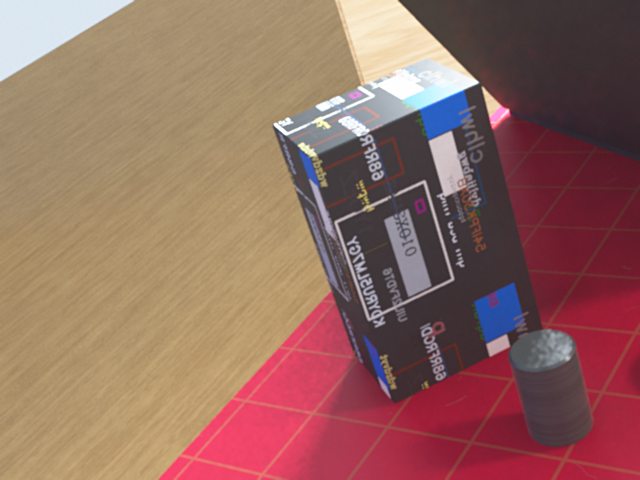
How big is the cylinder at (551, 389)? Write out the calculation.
True size ≈ 6.0 cm
Opposite edges: (537, 331), (565, 445)
Size in pixels = sqrt((565 - 537)^2 + (445 - 331)^2) = 117 px
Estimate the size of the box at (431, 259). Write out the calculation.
True size ≈ 17.7 cm
Opposite edges: (369, 83), (469, 365)
Size in pixels = sqrt((469 - 369)^2 + (365 - 83)^2) = 299 px
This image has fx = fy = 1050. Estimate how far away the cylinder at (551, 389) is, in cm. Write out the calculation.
Distance from the camera = focal length * true size / size in pixels = 1050 * 6.0 / 117 = 53.8 cm
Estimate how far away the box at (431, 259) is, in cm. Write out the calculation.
Distance from the camera = focal length * true size / size in pixels = 1050 * 17.7 / 299 = 62.2 cm
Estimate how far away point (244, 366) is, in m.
2.29
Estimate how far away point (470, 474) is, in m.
0.55
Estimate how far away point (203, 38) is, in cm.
470.4
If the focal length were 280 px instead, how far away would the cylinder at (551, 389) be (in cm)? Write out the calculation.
Distance from the camera = focal length * true size / size in pixels = 280 * 6.0 / 117 = 14.4 cm
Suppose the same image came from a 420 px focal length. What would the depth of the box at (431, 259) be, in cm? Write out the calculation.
Distance from the camera = focal length * true size / size in pixels = 420 * 17.7 / 299 = 24.9 cm
